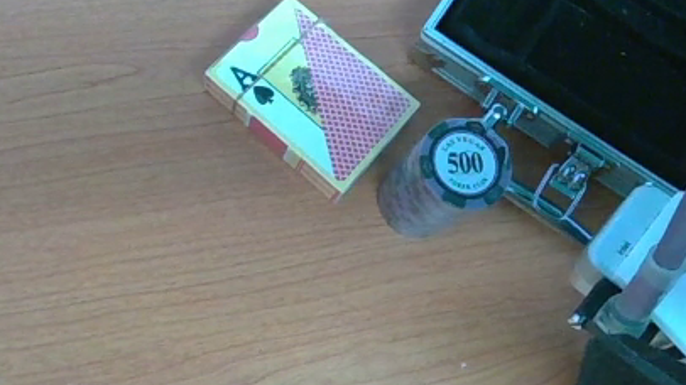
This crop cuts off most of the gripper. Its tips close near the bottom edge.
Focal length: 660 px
Is the case at pixel column 624, row 22 rightward of where the gripper currently is?

yes

Forward distance along the approach axis, fingertips to the case at pixel column 624, row 22?

roughly 0.293 meters

